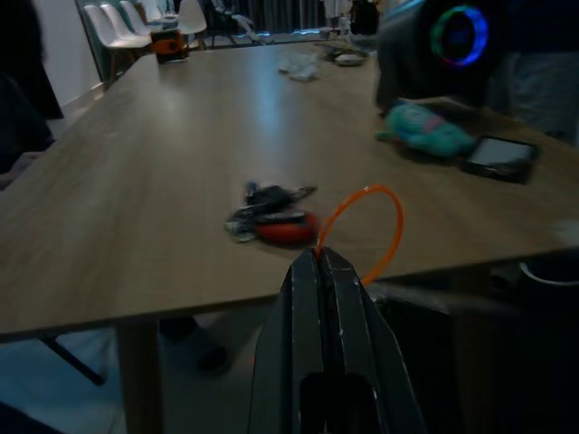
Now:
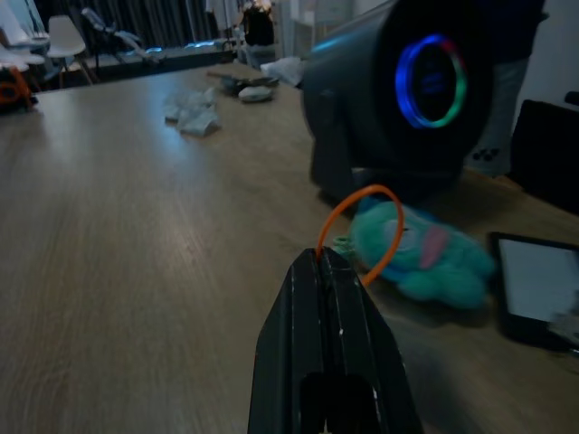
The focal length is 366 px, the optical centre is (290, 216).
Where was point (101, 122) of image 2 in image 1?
[234, 70]
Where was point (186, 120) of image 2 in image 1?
[294, 71]
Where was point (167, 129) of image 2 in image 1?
[279, 77]
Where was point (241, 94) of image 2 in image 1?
[337, 59]
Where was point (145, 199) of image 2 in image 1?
[267, 107]
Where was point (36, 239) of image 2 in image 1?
[206, 117]
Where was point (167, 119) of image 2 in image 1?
[280, 71]
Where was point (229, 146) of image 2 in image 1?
[323, 88]
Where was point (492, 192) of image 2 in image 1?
[499, 121]
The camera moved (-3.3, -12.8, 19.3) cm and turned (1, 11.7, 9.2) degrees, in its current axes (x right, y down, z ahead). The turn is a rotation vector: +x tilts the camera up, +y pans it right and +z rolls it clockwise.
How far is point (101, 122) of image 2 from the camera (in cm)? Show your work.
Same point in image 1: (234, 70)
Lens distortion: small
Corrected for the turn = (234, 70) rotated by (-1, -11.7, -9.2) degrees = (131, 86)
Shift in y = 86 - 122 = -36 px
Pixels from centre = 86 - 216 = -130 px
Depth = (focal length * move down - pixels from centre * move ahead) / shift = (366 * (-12.8) - (-130) * 19.3) / (-36) = (-4684.8 - (-2509)) / (-36) = -2175.8 / (-36) = 60.4 cm
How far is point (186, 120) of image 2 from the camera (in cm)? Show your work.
Same point in image 1: (294, 71)
Lens distortion: small
Corrected for the turn = (294, 71) rotated by (-1, -11.7, -9.2) degrees = (195, 82)
Shift in y = 82 - 120 = -38 px
Pixels from centre = 82 - 216 = -134 px
Depth = (focal length * move down - pixels from centre * move ahead) / shift = (366 * (-12.8) - (-134) * 19.3) / (-38) = (-4684.8 - (-2586.2)) / (-38) = -2098.6 / (-38) = 55.2 cm
